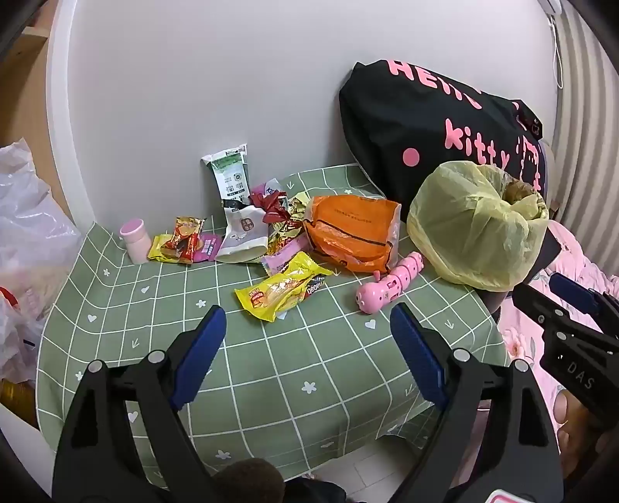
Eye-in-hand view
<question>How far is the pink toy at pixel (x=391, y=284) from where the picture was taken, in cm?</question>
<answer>28.2 cm</answer>
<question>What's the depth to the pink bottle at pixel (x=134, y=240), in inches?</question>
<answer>12.7 in</answer>
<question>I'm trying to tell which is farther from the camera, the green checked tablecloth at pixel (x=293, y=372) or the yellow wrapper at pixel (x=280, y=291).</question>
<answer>the yellow wrapper</answer>
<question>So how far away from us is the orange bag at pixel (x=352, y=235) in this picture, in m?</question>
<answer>0.345 m</answer>
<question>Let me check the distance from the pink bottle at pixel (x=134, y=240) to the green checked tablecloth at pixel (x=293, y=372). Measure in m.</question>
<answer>0.324 m</answer>
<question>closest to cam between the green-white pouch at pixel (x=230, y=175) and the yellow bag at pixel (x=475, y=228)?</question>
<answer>the yellow bag</answer>
